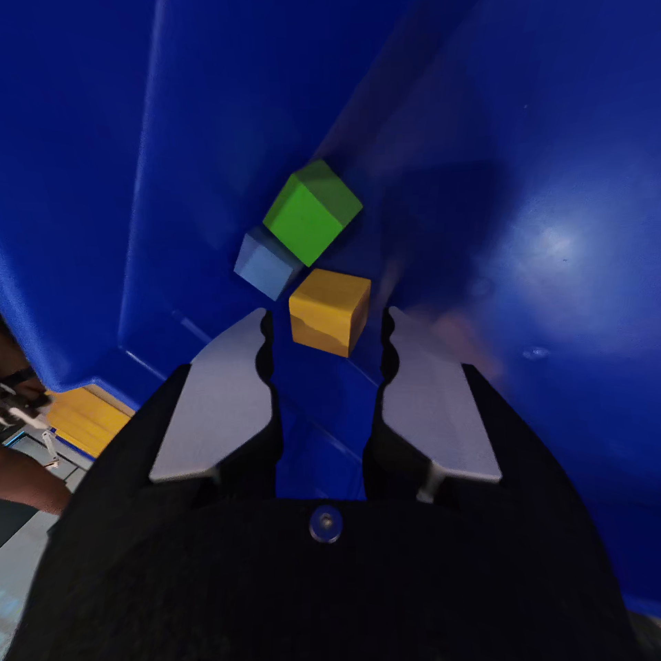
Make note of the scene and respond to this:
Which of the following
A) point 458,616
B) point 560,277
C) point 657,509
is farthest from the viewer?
point 657,509

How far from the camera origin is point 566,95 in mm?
76

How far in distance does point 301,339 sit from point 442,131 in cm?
9.9

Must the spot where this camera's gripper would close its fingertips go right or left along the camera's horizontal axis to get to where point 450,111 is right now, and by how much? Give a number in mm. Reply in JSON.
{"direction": "right", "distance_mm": 39}

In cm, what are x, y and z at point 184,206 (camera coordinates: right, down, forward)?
(-4.0, -3.4, 7.5)

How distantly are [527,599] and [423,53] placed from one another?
0.419 feet

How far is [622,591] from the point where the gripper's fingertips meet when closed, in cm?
22.0

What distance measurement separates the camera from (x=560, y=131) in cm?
8.1

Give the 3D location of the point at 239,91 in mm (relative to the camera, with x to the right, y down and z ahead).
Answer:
(-19, -50, 58)

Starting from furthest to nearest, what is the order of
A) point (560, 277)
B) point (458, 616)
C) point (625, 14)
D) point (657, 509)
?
point (657, 509) → point (560, 277) → point (625, 14) → point (458, 616)

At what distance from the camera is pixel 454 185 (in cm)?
10.0

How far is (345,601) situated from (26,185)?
0.078m

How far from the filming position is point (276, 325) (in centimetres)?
16.2

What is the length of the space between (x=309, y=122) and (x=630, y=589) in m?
0.272

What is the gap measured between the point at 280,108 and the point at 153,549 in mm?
100

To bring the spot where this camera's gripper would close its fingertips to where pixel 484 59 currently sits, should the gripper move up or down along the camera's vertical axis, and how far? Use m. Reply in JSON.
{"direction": "up", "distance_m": 0.066}

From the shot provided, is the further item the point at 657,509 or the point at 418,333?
the point at 657,509

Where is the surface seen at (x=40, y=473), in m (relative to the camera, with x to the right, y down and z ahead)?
(-0.659, 0.325, 0.631)

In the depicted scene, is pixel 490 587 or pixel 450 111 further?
pixel 450 111

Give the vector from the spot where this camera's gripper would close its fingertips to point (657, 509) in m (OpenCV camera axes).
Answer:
(0.188, 0.111, 0.015)

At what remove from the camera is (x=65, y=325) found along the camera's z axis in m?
0.078

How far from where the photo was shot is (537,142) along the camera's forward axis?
0.084 meters

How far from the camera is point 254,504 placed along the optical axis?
0.051 m

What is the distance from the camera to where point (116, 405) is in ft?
1.825

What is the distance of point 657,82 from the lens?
0.226 ft

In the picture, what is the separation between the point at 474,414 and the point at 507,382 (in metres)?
0.091

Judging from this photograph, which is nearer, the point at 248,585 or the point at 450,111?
the point at 248,585
